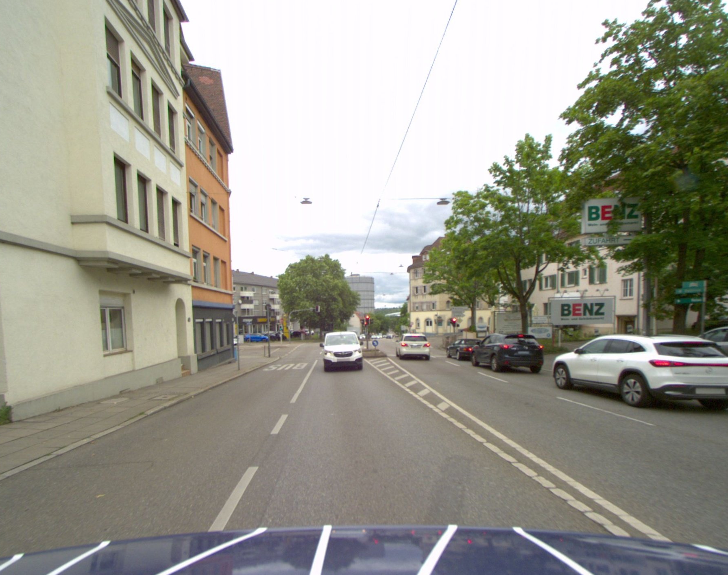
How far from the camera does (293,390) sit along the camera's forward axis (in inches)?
454

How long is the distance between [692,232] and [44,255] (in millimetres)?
19041

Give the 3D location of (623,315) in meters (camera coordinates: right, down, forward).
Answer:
(20.52, 2.49, 31.91)

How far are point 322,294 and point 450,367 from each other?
2168 inches

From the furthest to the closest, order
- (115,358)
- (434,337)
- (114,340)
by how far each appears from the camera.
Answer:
(434,337) > (114,340) > (115,358)

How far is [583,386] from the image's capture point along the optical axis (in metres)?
10.2

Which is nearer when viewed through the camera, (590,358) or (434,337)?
(590,358)

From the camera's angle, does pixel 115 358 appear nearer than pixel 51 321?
No

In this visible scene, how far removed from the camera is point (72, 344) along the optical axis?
27.3 ft

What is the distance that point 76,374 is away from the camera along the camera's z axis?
8.38 m

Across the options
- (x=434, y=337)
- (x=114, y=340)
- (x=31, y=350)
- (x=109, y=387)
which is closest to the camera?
(x=31, y=350)

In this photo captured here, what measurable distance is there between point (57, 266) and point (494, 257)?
78.7 feet

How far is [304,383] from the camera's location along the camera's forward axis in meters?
13.2

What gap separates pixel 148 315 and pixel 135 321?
918mm

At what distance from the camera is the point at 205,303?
726 inches

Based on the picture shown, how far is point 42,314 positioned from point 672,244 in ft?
62.4

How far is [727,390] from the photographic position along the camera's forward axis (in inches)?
309

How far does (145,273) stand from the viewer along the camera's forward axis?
10.7 metres

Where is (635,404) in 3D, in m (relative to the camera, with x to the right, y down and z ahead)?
(5.86, 2.60, 8.45)

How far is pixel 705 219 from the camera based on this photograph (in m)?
15.1

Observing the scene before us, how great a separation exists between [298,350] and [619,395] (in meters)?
34.0

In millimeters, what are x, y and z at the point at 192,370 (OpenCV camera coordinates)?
(-7759, 3675, 15561)

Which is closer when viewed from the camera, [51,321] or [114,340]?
[51,321]
